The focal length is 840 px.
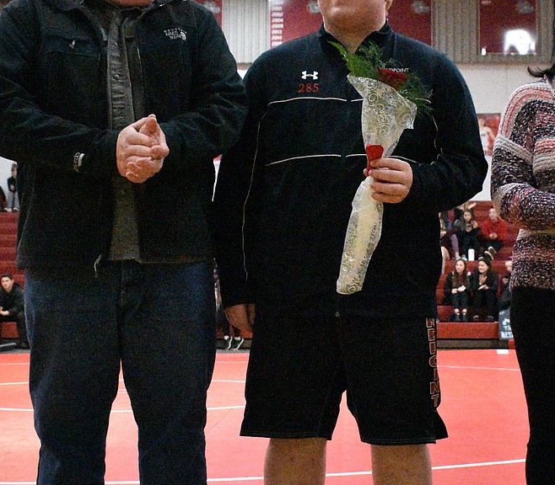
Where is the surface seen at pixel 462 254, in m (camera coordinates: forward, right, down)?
(12.72, 2.84, 0.19)

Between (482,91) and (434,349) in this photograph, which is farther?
(482,91)

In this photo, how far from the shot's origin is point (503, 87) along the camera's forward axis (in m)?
16.4

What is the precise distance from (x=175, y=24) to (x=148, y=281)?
2.41 ft

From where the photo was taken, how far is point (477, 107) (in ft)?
52.3

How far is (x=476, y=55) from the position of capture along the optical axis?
1625 cm

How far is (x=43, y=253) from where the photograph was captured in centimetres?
224

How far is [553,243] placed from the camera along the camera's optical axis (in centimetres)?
222

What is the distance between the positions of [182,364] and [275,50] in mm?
958

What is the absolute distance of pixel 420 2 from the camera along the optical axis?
16256mm

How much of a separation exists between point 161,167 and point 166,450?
2.43ft

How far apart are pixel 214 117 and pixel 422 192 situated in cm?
59

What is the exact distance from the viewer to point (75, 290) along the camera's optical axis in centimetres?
223

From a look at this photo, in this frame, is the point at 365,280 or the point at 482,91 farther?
the point at 482,91

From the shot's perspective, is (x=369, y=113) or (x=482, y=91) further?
(x=482, y=91)

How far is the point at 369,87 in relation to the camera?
7.09 feet

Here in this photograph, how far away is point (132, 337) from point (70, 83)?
0.70m

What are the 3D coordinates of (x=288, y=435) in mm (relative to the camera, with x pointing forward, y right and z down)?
(2239, 29, 516)

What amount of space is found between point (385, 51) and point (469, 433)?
10.2 ft

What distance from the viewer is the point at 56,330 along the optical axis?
2.22 m

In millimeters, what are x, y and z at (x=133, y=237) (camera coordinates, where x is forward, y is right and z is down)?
(2255, -382, -15)
